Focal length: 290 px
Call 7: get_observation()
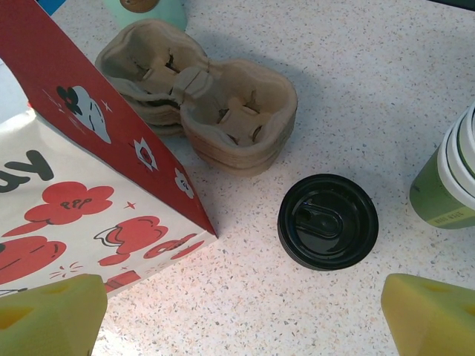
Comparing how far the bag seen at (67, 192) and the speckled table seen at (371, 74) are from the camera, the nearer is the bag.
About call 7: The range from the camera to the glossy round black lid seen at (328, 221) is 282 millimeters.
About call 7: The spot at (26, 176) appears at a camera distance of 113 millimeters.
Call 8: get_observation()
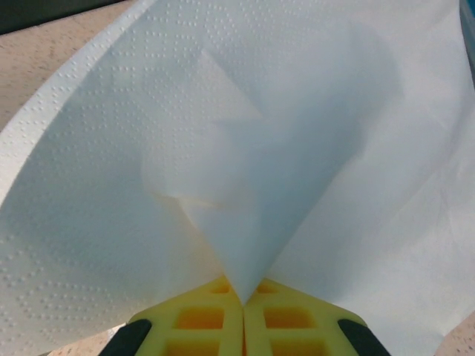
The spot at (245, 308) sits 67 millimeters from the camera.
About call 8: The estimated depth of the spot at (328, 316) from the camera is 63 millimeters.
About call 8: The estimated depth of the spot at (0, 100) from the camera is 286 millimeters.
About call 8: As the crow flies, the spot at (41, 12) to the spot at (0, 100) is 97 millimeters.
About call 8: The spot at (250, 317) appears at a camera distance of 64 millimeters.
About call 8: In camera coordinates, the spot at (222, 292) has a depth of 77 millimeters.
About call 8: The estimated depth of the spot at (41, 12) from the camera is 286 millimeters.
